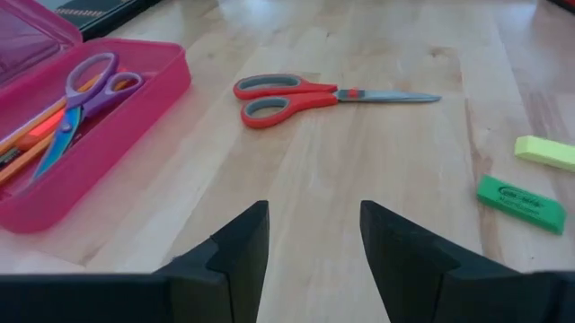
If objects are stored in an array ordered by image column, with index 0 at the left, which gets index 0: the purple-handled scissors at pixel (x=86, y=103) or the green eraser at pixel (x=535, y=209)?
A) the green eraser
B) the purple-handled scissors

B

If a flash went off at the camera, which object would its light reach last, the green eraser or the purple-handled scissors at pixel (x=86, y=103)?
A) the purple-handled scissors
B) the green eraser

A

Which of the green eraser or the red scissors at pixel (x=282, y=91) would a ball rolled straight from the camera at constant speed hit first, if aimed at each in turn?
A) the green eraser
B) the red scissors

A

If the green eraser were knocked straight sideways toward the closer of the photo's left and right edges, which edge would it head for, left or right?
A) right
B) left

A

If a tool sweeps the red scissors at pixel (x=282, y=91) leftward in the camera image, does the red scissors at pixel (x=282, y=91) get closer to the purple-handled scissors at pixel (x=86, y=103)?
A) no
B) yes

B

Reading the image line by line, starting at the top like a page of text, which of the green eraser or the red scissors at pixel (x=282, y=91) comes later?
A) the red scissors
B) the green eraser

B

